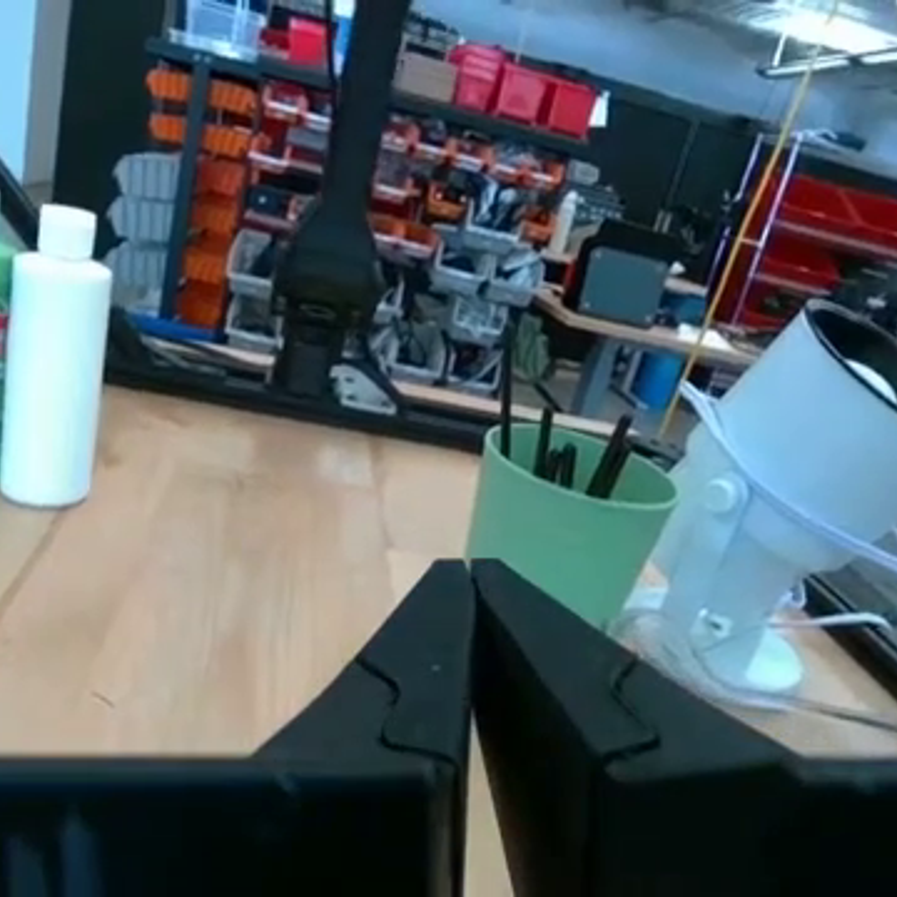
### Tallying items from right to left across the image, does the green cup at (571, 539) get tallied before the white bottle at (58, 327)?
yes

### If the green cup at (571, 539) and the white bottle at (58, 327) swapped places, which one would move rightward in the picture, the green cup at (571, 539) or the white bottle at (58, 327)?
the white bottle

